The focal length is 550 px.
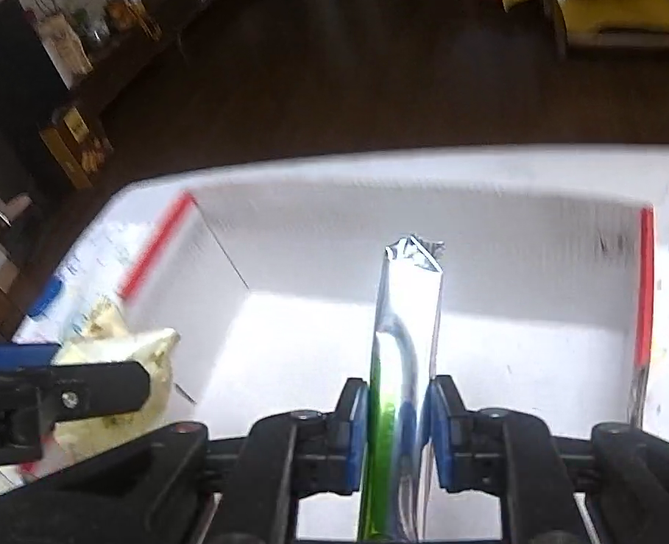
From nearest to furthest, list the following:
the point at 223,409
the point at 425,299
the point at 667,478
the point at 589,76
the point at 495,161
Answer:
the point at 667,478 → the point at 425,299 → the point at 223,409 → the point at 495,161 → the point at 589,76

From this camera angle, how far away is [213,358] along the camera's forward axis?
1.273ft

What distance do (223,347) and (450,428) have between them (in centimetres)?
31.1

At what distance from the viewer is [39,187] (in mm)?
2110

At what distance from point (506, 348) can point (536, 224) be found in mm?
89

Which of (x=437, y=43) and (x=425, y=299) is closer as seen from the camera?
(x=425, y=299)

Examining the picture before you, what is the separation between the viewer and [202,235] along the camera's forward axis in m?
0.369

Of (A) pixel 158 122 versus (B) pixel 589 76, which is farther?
(A) pixel 158 122

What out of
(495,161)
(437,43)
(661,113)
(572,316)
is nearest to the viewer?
(572,316)

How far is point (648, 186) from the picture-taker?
1.177 feet

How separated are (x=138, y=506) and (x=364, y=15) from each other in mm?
2730

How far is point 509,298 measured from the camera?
316 millimetres

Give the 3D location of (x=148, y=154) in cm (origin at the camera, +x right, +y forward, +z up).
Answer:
(-79.6, 219.8, 48.9)

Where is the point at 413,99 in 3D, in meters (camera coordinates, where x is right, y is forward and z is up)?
(0.270, 1.847, 0.604)

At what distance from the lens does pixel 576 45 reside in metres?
1.638

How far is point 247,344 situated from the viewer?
390 mm

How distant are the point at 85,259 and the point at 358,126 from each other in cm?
144.0

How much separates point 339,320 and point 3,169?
229.3 centimetres

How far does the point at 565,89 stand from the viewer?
162.4 cm

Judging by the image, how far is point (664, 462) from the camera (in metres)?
0.071

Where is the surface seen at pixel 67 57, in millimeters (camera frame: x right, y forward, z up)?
(-1274, 2209, 976)

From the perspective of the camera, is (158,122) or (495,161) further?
(158,122)

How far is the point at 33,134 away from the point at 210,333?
7.026 ft
